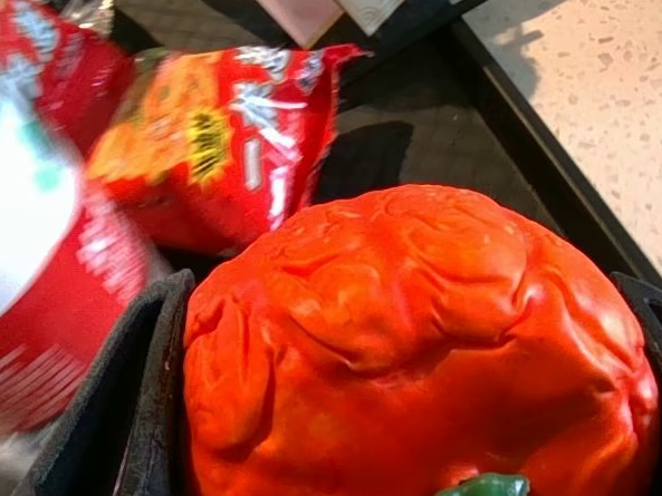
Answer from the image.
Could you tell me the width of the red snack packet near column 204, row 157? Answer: approx. 6.9 cm
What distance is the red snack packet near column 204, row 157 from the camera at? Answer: approx. 21.4 cm
